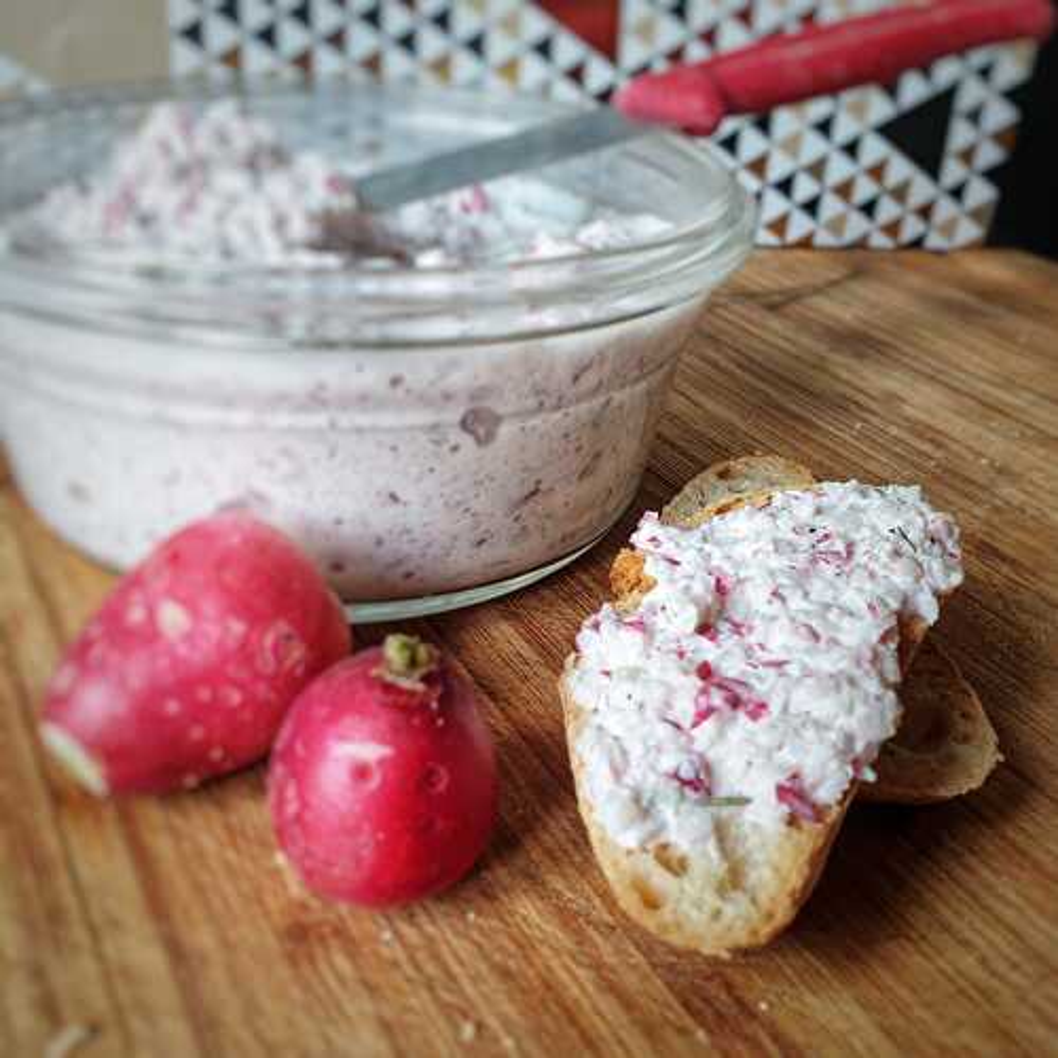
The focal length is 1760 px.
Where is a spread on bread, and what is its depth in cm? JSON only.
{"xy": [756, 661], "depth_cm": 28.1}
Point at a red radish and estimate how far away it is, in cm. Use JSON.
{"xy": [193, 659], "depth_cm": 25.9}
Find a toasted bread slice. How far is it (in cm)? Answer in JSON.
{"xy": [745, 851], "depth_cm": 27.1}
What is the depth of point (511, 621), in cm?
33.6
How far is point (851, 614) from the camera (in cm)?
28.8
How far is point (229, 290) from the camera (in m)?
0.255
